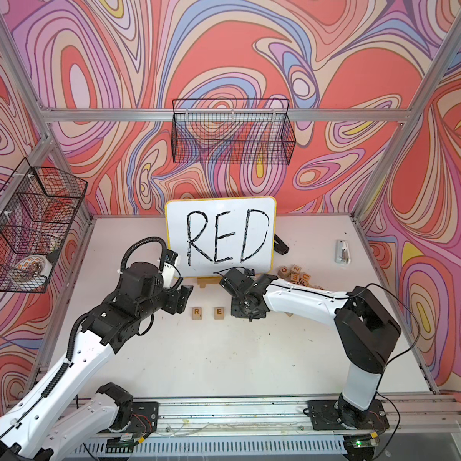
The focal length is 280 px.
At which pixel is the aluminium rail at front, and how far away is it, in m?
(397, 418), 0.672 m
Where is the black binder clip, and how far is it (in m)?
(280, 246), 1.096 m
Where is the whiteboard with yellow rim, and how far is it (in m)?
(207, 237), 0.912 m
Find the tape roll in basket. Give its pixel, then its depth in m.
(32, 263), 0.743 m
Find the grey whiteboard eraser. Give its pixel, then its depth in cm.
(342, 249), 108.6 cm
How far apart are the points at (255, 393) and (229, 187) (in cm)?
75.5
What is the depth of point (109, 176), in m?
1.114
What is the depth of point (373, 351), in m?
0.475
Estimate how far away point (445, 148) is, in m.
0.793
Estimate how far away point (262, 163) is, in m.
1.083
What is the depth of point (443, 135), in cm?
79.8
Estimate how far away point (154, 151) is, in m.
1.035
